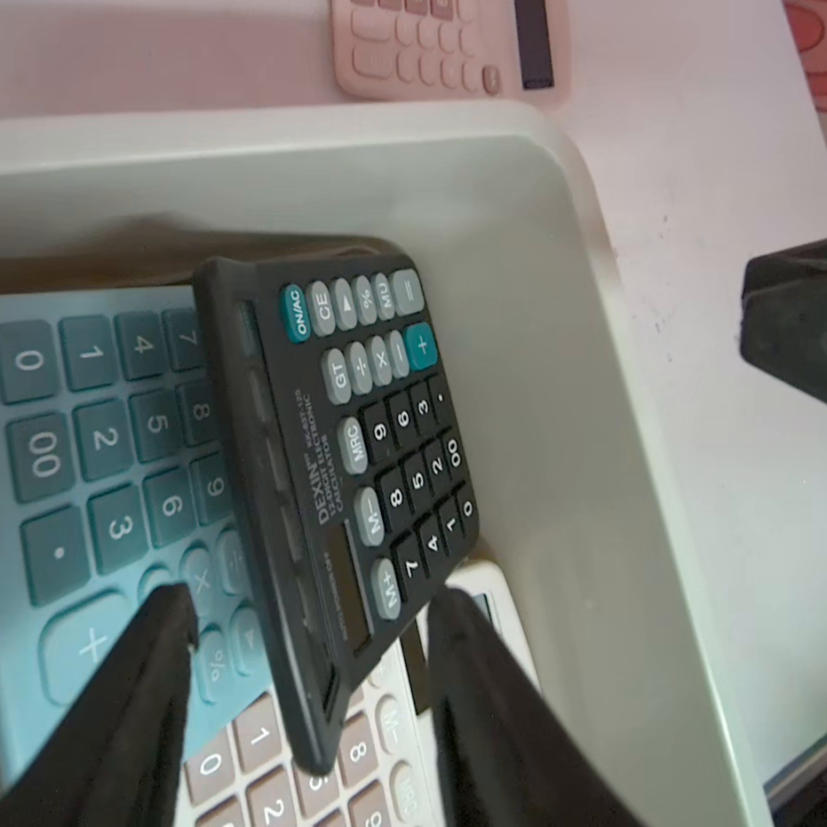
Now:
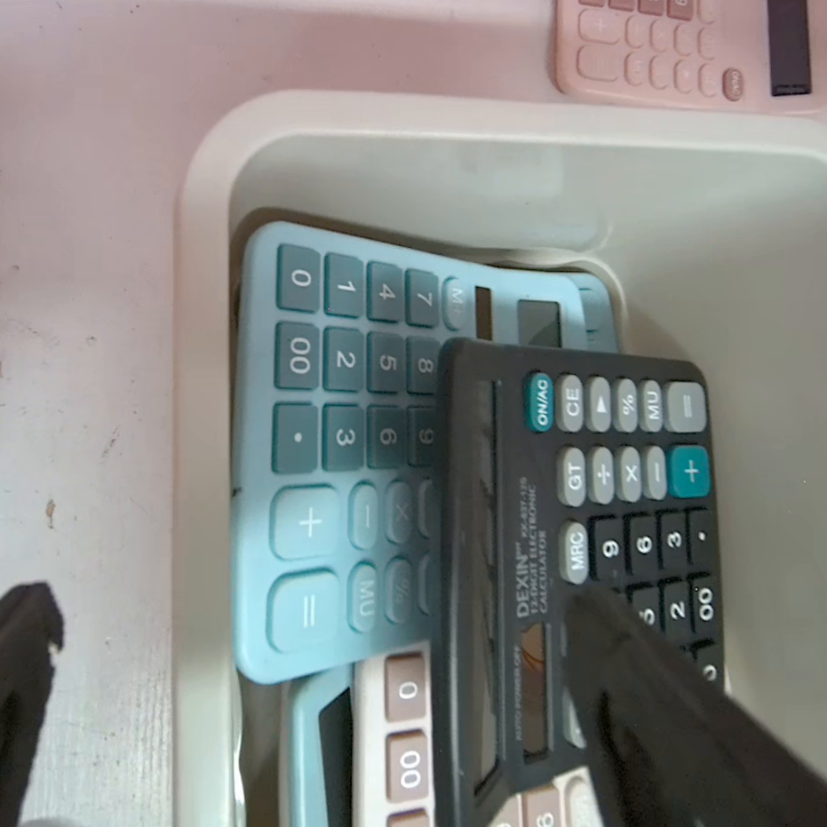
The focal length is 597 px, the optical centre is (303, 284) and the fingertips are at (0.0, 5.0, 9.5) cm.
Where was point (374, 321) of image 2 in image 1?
[132, 381]
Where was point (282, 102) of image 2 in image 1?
out of view
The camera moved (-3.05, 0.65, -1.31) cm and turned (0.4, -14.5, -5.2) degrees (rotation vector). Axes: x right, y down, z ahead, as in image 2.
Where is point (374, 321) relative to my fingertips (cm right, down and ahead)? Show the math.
Match in image 1: (132, 381)
Lens distortion: small
With the camera's turn undone = (132, 381) rotated by (-0.4, 14.5, 5.2) degrees = (279, 373)
Shift in x = 279 - 374 = -95 px
Pixels from centre = 279 - 303 = -24 px
Depth = (focal length * move right - pixels from centre * move ahead) / shift = (597 * (-3.05) - (-24) * (-1.31)) / (-95) = (-1820.85 - 31.44) / (-95) = -1852.29 / (-95) = 19.5 cm
Right of the camera = (x - centre x) * depth / focal length = (374 - 303) * 19.5 / 597 = 2.3 cm
Down from the camera = (y - centre y) * depth / focal length = (321 - 284) * 19.5 / 597 = 1.2 cm
Offset = (right, down, depth) - fingertips = (2.3, 1.2, 19.5) - (0.0, 5.0, 9.5) = (2.3, -3.8, 10.0) cm
Between the fingers? no
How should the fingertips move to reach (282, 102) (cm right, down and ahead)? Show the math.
Match in image 1: out of view, so can't triangulate
Depth ≈ 15.0 cm
Right of the camera ≈ -0.5 cm
Down from the camera ≈ -4.3 cm
Offset = (right, down, depth) - fingertips = (-0.5, -4.3, 15.0) - (0.0, 5.0, 9.5) = (-0.5, -9.3, 5.5) cm
Between the fingers? no
